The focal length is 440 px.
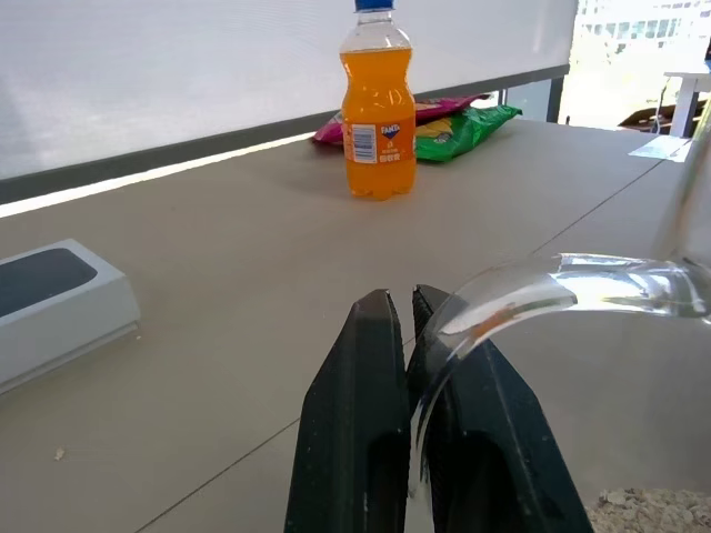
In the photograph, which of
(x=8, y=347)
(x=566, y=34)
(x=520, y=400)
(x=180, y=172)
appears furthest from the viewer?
(x=566, y=34)

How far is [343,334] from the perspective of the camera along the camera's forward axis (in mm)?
77

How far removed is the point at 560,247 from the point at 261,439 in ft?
0.750

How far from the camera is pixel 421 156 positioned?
48.9cm

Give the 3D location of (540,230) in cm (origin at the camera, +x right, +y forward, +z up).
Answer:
(13.3, 32.2, 2.9)

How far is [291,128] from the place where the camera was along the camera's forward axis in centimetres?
78.6

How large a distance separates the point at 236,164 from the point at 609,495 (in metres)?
0.486

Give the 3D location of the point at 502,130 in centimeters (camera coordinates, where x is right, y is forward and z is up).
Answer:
(19.8, 60.0, 19.1)

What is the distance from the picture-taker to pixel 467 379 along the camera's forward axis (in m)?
0.067

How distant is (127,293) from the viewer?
0.236 m

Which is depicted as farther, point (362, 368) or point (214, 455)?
point (214, 455)

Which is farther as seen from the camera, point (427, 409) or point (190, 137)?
point (190, 137)

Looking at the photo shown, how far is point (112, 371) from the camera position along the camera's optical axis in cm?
21.4

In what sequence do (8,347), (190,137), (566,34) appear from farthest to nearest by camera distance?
(566,34)
(190,137)
(8,347)

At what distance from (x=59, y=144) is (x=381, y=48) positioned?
0.439 m

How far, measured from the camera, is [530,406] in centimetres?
6.5

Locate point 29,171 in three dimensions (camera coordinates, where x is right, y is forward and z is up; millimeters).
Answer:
(-400, 526, 120)

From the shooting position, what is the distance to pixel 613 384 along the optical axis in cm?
17.0

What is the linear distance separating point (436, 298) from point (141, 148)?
63.4 cm

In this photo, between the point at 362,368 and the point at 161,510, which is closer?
the point at 362,368

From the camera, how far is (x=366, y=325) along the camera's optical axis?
0.077 meters

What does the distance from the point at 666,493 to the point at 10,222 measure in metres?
0.522

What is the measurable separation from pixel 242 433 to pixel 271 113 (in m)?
0.667
